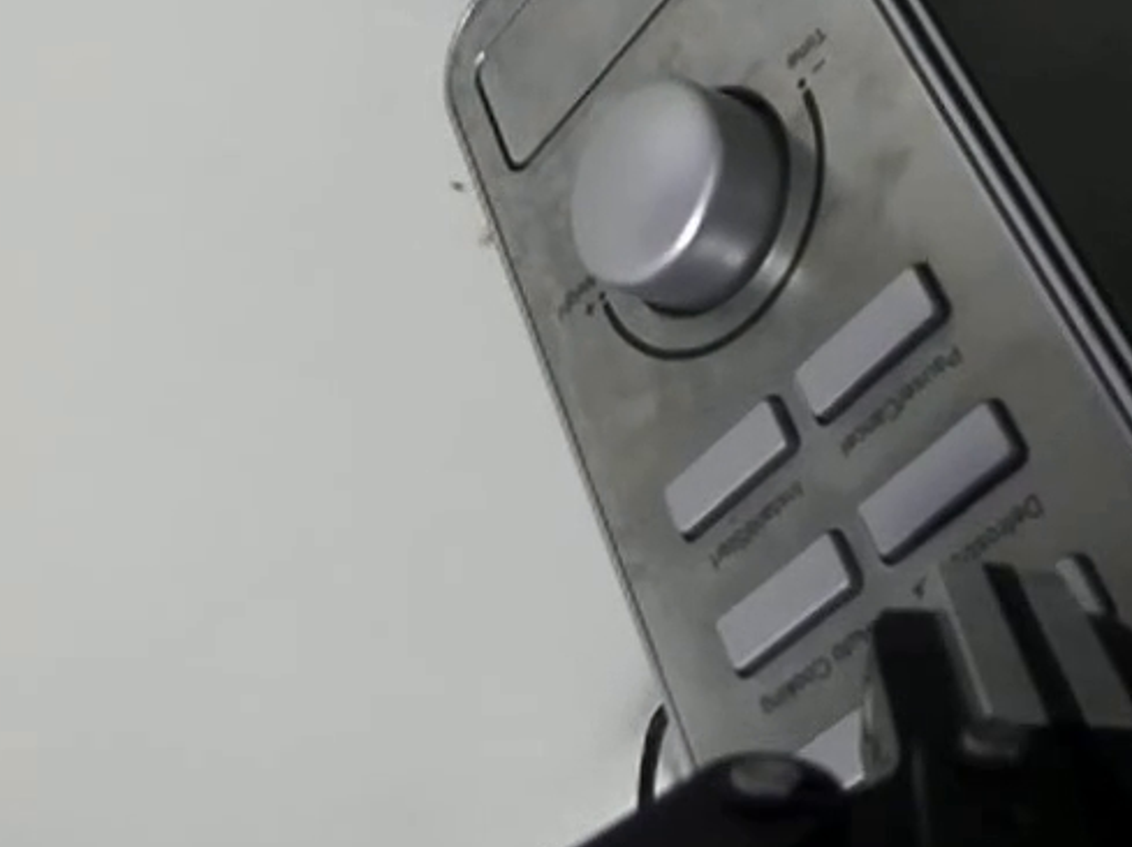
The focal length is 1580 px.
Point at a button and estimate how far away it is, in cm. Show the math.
Location: (943, 480)
Edge pixels: (873, 536), (1010, 426)
Size in pixels = sqrt((1010 - 873)^2 + (536 - 426)^2) = 176 px
Real size ≈ 2.2 cm
Distance from the camera = focal length * real size / size in pixels = 1580 * 2.2 / 176 = 19.8 cm
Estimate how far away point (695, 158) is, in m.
0.213
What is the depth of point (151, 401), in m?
0.357
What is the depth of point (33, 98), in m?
0.281
